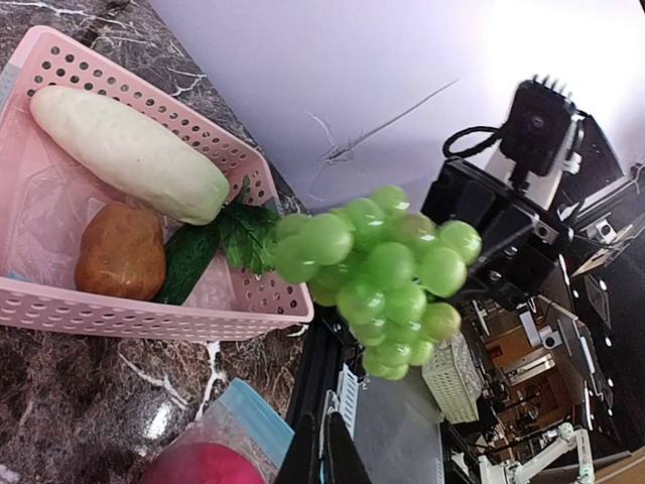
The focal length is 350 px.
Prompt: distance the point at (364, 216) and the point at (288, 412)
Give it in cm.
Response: approximately 28.4 cm

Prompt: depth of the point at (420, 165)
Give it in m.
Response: approximately 0.684 m

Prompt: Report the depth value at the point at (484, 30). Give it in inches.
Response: approximately 20.3 in

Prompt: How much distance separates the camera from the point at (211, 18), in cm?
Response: approximately 58.4 cm

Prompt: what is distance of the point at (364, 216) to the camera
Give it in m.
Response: approximately 0.139 m

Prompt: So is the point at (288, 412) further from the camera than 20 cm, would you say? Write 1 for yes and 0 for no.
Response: 1

